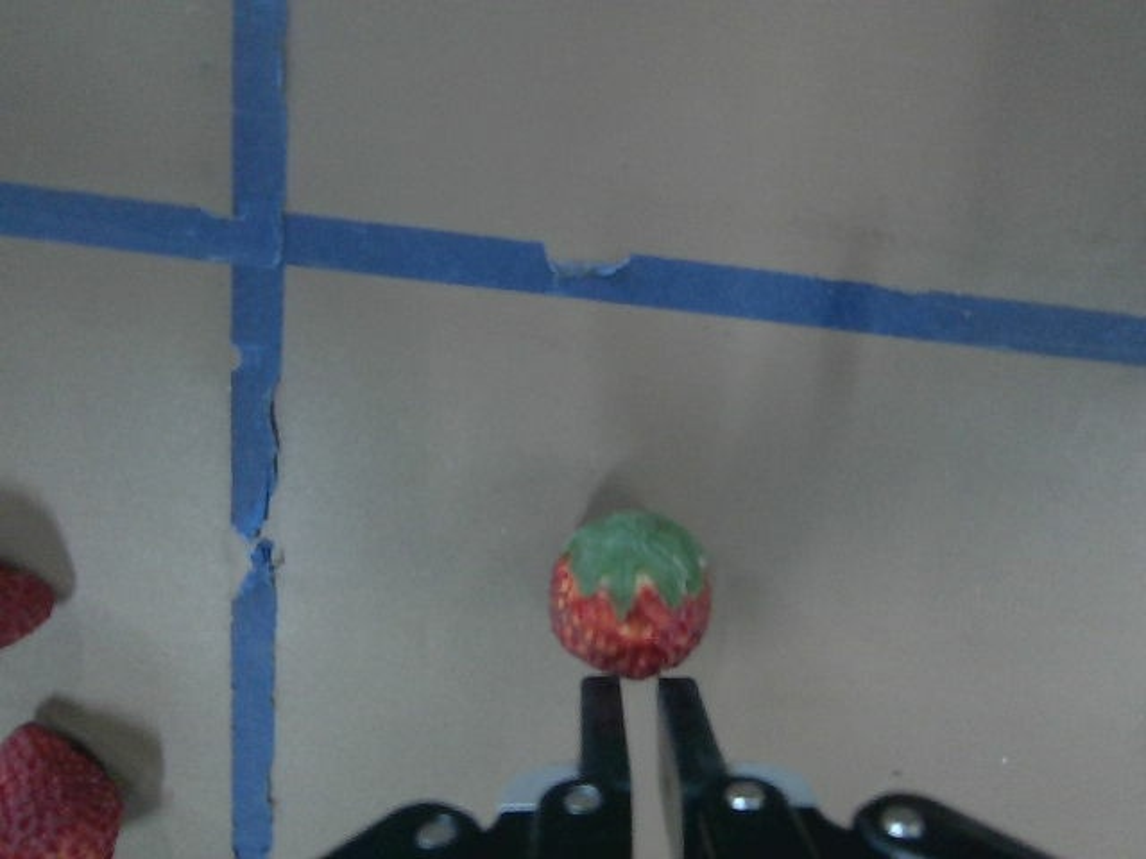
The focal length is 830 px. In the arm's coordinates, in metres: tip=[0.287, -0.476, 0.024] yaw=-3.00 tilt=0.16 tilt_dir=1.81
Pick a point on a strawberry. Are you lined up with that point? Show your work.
Strawberry: at (631, 591)
Going straight down, the gripper lands at: (629, 658)
Offset right in the image ≈ -0.001 m
Offset up in the image ≈ 0.029 m
Image right, in the arm's axes = (cos(yaw), sin(yaw)) = (cos(-3.00), sin(-3.00)) = (-0.990, -0.141)
Image up, in the arm's axes = (-sin(yaw), cos(yaw)) = (0.141, -0.990)
Move = offset right × image right + offset up × image up = -0.001 × (-0.990, -0.141) + 0.029 × (0.141, -0.990) = (0.005, -0.029) m
Target = tip + move = (0.287, -0.476) + (0.005, -0.029) = (0.292, -0.505) m
Length of the move = √(0.005² + (-0.029)²) = 0.029 m
Lined up (within 0.02 m)? 0.029 ≥ 0.02, so no
